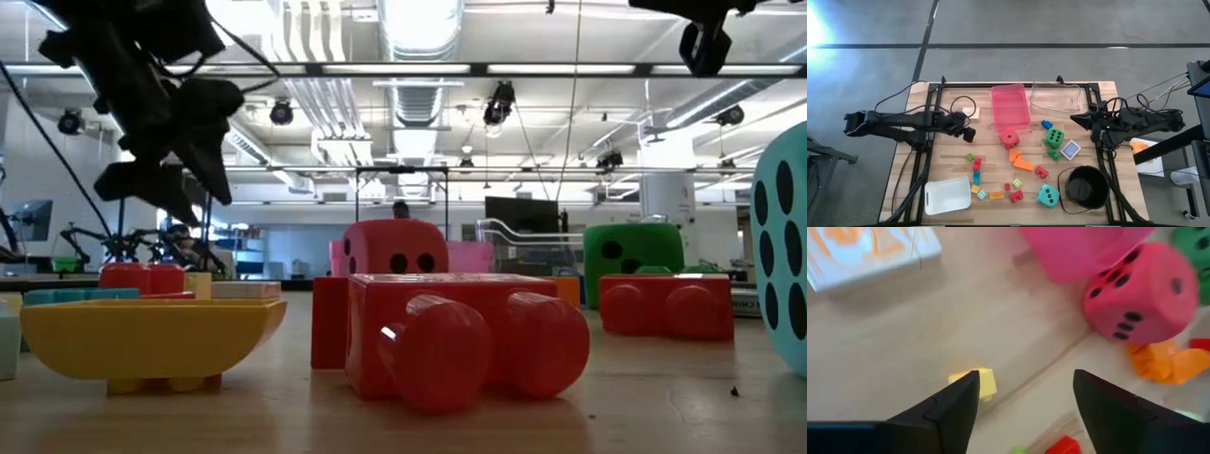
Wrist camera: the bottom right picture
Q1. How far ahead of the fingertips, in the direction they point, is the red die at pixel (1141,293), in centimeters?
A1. 9.0 cm

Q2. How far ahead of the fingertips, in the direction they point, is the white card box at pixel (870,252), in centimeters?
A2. 6.3 cm

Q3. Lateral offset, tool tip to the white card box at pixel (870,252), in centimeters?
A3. Left 11.2 cm

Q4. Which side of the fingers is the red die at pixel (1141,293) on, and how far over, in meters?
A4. Right 0.107 m

